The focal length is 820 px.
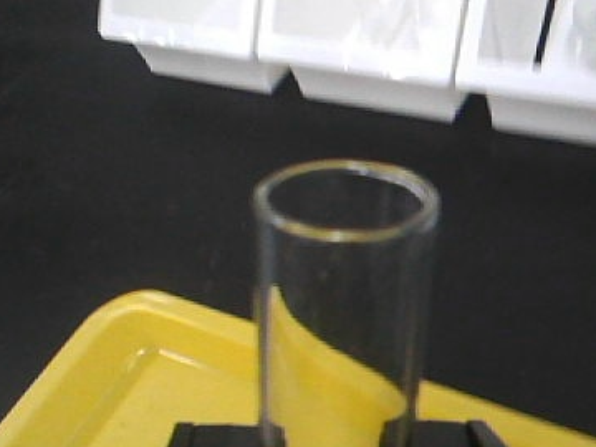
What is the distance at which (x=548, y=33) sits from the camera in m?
0.557

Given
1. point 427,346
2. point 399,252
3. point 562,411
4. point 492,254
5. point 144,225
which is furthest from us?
point 144,225

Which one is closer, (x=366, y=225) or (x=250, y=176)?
(x=366, y=225)

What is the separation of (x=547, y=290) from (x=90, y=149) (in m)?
0.389

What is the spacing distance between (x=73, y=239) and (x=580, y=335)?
0.360m

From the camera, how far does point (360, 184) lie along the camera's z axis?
101 mm

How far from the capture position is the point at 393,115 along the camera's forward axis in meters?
0.609

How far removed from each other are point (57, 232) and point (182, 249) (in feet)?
0.360

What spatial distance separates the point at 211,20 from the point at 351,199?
689 mm

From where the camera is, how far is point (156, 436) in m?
0.464

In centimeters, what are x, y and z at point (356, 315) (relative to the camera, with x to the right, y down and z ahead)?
(0.7, 1.0, 9.1)

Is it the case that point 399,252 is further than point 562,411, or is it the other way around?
point 562,411

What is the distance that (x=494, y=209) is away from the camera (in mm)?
518

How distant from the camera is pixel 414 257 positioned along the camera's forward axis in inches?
3.62

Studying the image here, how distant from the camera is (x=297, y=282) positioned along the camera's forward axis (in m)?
0.092

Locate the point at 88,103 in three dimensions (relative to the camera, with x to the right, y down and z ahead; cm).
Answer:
(-18.1, -10.4, 72.4)

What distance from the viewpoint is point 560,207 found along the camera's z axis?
505 mm

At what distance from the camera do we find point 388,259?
9.0cm

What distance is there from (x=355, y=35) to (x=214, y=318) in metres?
0.305

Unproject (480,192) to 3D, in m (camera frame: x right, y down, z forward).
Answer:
(0.119, -0.020, 0.531)

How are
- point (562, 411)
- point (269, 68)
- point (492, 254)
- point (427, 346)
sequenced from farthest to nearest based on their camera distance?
point (269, 68), point (492, 254), point (427, 346), point (562, 411)

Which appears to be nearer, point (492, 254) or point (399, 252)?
point (399, 252)

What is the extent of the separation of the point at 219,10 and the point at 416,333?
2.307ft
